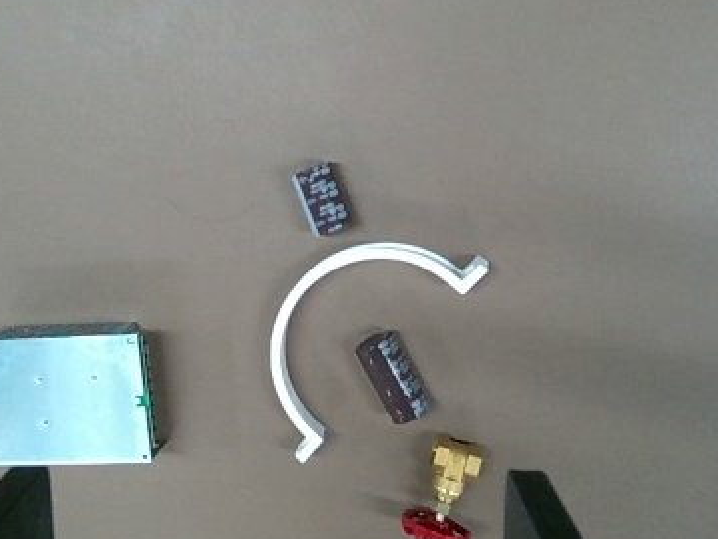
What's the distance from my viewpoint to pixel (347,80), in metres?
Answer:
0.542 metres.
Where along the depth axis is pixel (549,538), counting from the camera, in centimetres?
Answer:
12.8 centimetres.
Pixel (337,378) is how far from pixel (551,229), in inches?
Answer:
7.6 inches.
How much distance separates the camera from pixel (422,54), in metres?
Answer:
0.535 metres.
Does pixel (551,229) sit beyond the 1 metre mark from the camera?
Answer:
No.
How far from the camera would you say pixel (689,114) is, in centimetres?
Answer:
53.4 centimetres.
